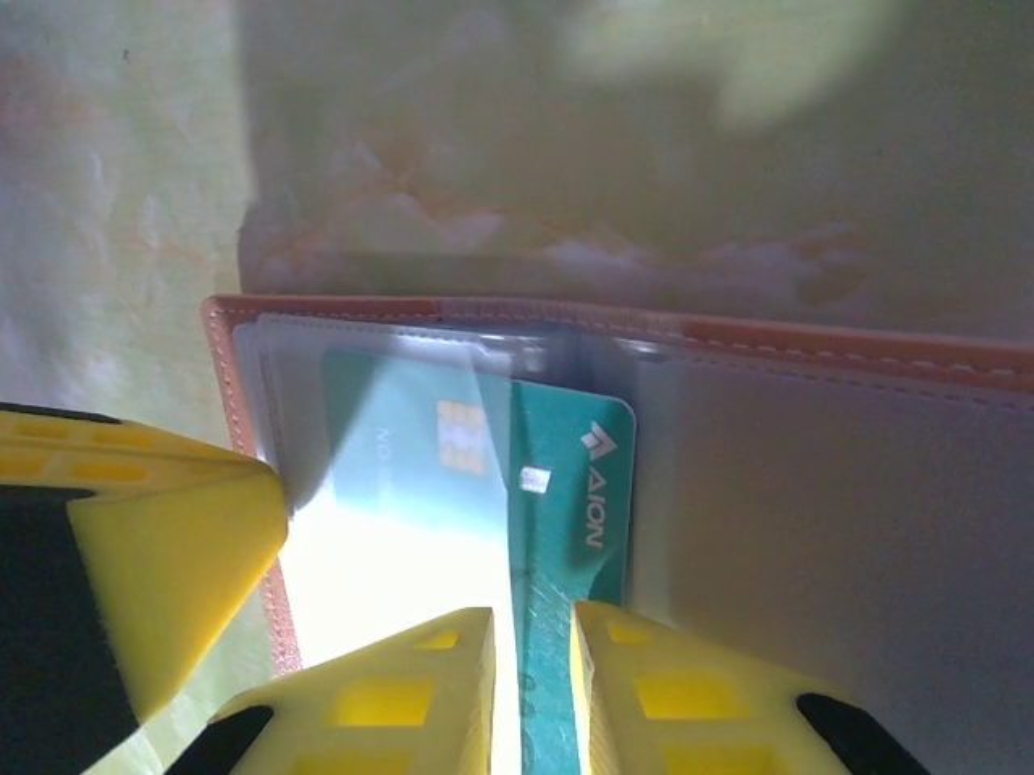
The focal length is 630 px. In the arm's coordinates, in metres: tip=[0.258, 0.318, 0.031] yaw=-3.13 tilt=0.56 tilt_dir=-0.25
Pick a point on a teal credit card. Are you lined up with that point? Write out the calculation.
Teal credit card: pixel (569, 485)
Going straight down, the gripper lands at: (550, 615)
Error right in the picture ~ 0.003 m
Error up in the picture ~ 0.023 m
Picture right, in the arm's axes = (cos(yaw), sin(yaw)) = (cos(-3.13), sin(-3.13)) = (-1.000, -0.012)
Picture up, in the arm's axes = (-sin(yaw), cos(yaw)) = (0.012, -1.000)
Move = error right * picture right + error up * picture up = 0.003 * (-1.000, -0.012) + 0.023 * (0.012, -1.000) = (-0.003, -0.023) m
Target = tip + move = (0.258, 0.318) + (-0.003, -0.023) = (0.255, 0.295) m
Distance to move = sqrt((-0.003)**2 + (-0.023)**2) = 0.023 m
Lined up (within 0.02 m)? 0.023 >= 0.02, so no
